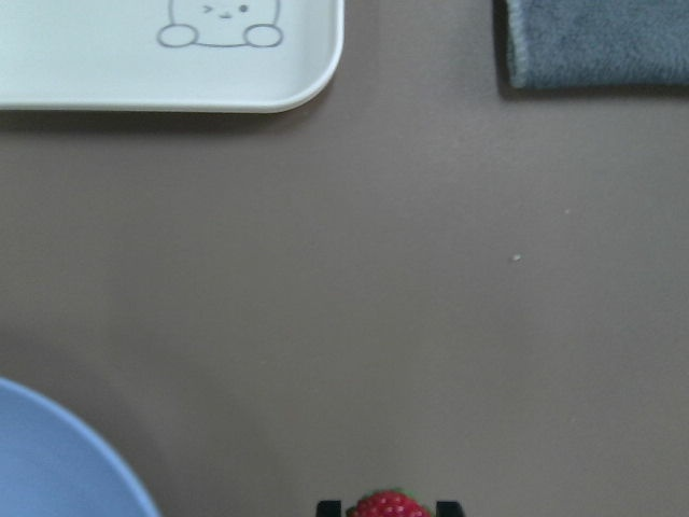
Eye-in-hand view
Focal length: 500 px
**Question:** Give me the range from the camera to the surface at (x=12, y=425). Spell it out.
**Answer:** eight inches

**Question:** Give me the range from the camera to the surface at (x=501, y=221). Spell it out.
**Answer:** nine inches

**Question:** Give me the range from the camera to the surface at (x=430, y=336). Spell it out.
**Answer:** nine inches

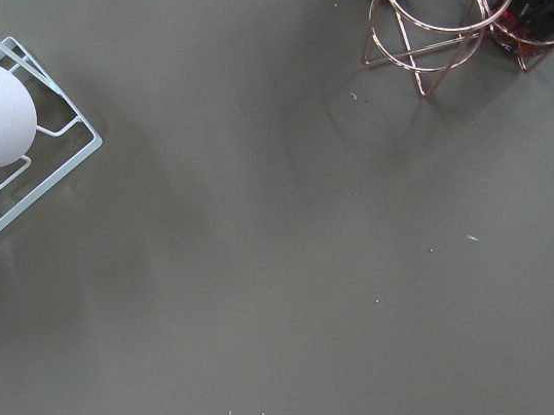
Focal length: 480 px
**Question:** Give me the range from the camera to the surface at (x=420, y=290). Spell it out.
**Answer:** fifteen inches

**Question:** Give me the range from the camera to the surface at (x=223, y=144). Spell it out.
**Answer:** seventeen inches

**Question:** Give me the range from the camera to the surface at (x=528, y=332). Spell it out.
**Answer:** fifteen inches

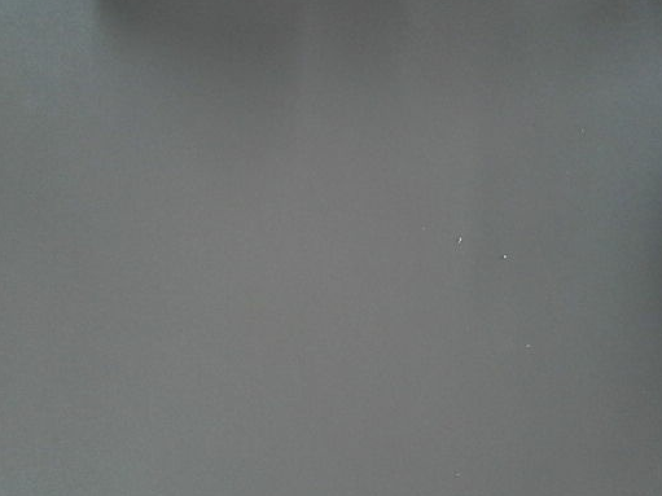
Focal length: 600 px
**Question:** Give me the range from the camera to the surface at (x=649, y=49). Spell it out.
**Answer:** fourteen inches

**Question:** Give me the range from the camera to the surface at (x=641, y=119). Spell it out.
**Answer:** fourteen inches

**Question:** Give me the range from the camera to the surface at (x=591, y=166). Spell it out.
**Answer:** fourteen inches

